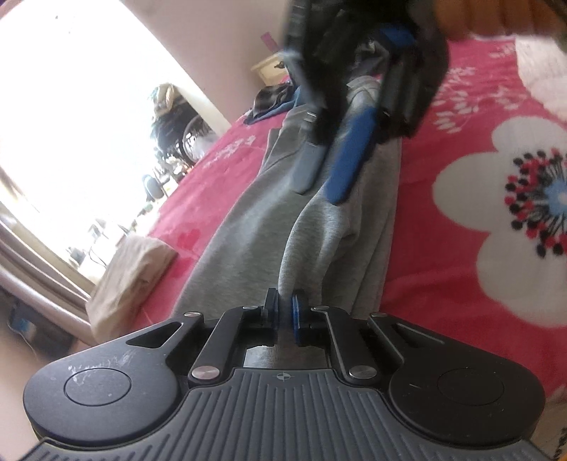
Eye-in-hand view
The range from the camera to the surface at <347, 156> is 0.14 metres.
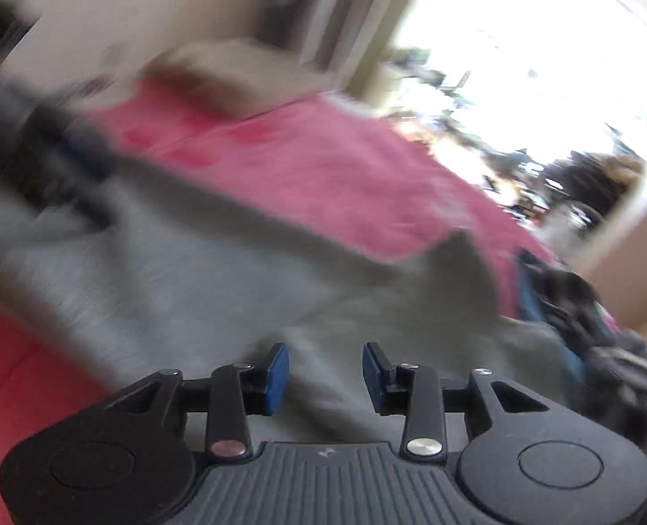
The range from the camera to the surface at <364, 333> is 0.20 metres.
